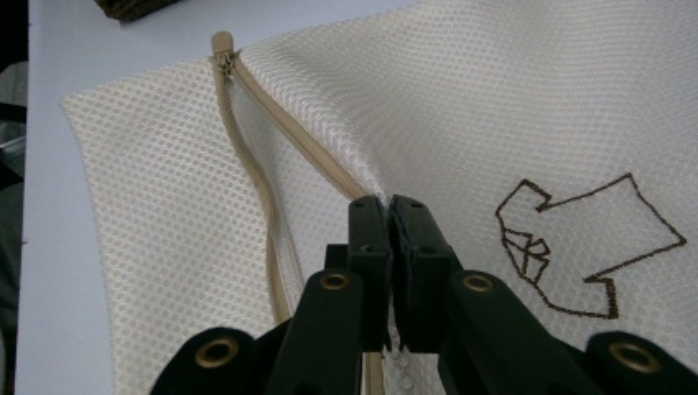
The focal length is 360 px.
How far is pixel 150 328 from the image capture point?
0.523 ft

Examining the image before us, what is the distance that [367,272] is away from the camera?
0.247 feet

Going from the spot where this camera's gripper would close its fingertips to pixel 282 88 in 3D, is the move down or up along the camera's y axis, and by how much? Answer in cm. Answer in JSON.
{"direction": "up", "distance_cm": 5.8}

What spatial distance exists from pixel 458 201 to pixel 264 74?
0.12 meters

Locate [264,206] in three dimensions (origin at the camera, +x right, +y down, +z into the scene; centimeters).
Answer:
(-4.1, 0.4, 17.4)

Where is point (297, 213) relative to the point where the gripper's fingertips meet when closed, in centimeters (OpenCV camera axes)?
(-3.3, 0.1, 5.9)

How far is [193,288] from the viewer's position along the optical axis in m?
0.17

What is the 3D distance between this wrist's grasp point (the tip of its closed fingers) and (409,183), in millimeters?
60

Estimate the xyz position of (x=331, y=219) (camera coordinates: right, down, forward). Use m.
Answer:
(-0.008, 0.010, 0.164)

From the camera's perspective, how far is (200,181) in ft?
0.60

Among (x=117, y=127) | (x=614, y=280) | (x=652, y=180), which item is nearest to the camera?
(x=614, y=280)

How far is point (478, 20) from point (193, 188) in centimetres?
19.0

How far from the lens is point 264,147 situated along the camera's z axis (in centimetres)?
18.5

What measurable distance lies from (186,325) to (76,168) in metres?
0.13

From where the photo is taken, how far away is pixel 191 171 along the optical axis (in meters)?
0.19

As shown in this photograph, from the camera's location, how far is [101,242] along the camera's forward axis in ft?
0.60

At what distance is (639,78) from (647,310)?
12.8 centimetres

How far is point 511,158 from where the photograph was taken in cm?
18.1

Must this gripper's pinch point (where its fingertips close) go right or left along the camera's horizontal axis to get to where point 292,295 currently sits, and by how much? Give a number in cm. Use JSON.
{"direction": "left", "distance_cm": 3.3}

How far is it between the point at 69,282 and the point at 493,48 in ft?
0.86

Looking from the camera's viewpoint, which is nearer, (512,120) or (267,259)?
(267,259)

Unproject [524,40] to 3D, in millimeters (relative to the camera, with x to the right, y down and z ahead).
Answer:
(104, -93, 210)

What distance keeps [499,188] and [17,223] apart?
0.28 m

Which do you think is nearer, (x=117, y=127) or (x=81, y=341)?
(x=81, y=341)

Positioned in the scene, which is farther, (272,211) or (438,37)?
(438,37)

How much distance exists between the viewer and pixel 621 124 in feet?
0.59

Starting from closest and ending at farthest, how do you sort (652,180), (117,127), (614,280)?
(614,280) → (652,180) → (117,127)
